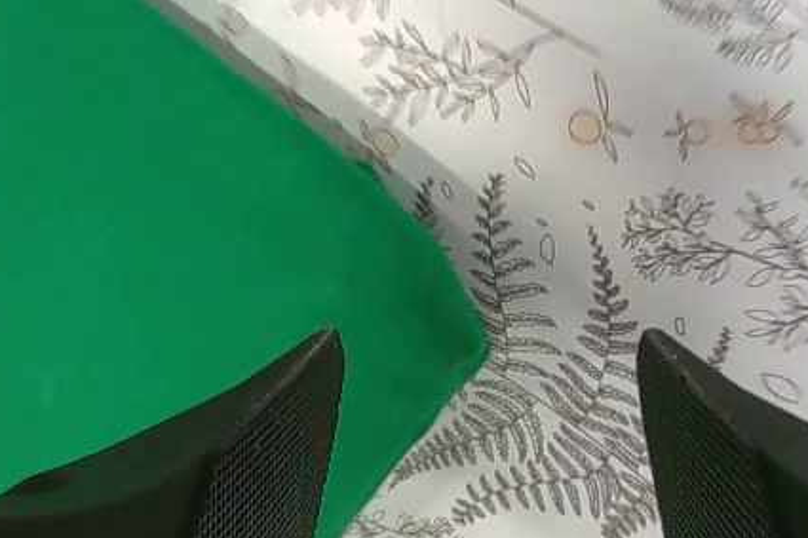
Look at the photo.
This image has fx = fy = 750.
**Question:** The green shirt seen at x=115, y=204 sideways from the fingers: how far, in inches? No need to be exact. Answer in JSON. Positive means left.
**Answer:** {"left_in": 4}

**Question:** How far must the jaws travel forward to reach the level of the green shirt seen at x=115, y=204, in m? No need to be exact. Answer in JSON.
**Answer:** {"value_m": 0.07}

